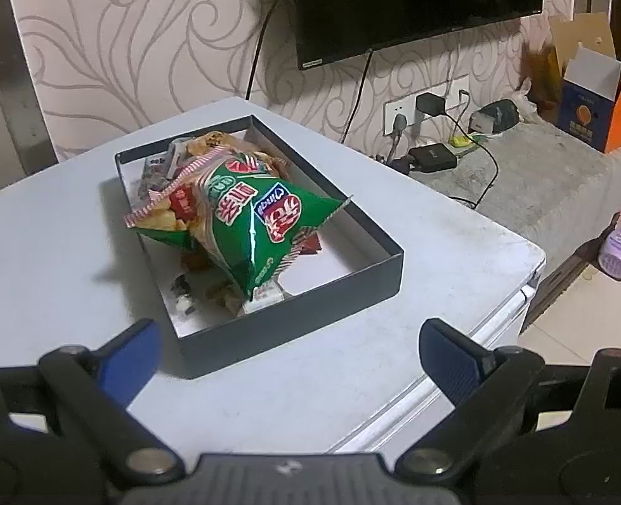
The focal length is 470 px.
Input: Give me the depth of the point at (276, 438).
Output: 0.268 metres.
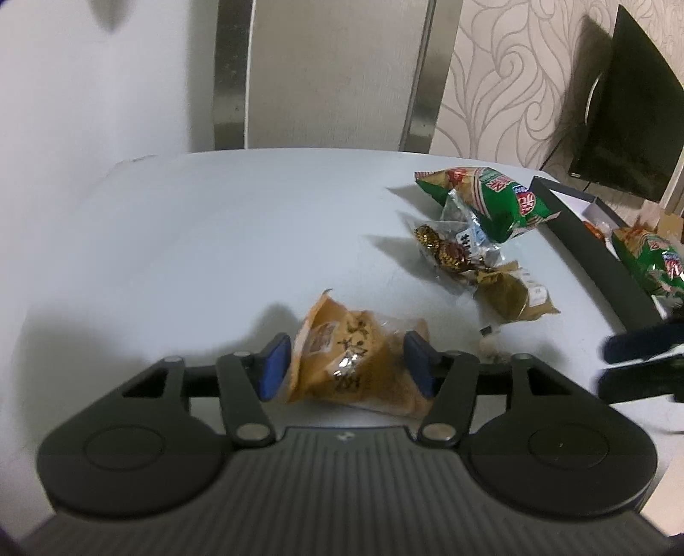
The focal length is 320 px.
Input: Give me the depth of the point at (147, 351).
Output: 0.156 metres.
